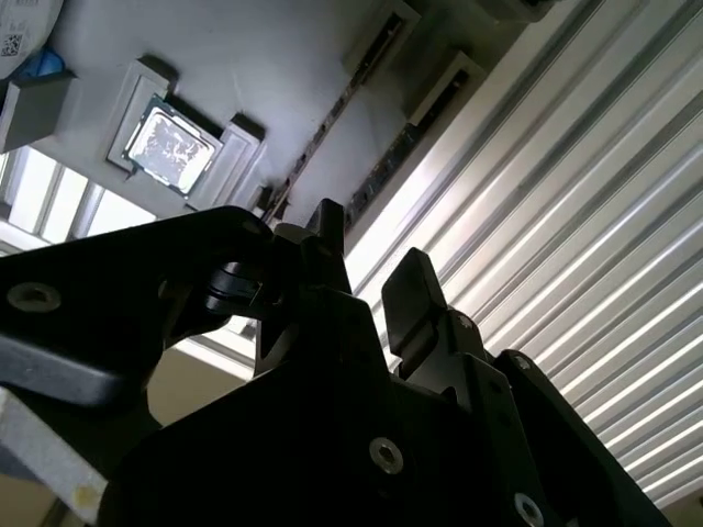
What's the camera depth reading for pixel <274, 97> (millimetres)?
206 millimeters.
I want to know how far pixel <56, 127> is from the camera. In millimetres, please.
211 millimeters.
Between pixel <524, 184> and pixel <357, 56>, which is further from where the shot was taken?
Pixel <524, 184>.
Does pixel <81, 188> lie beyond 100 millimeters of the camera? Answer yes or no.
Yes.
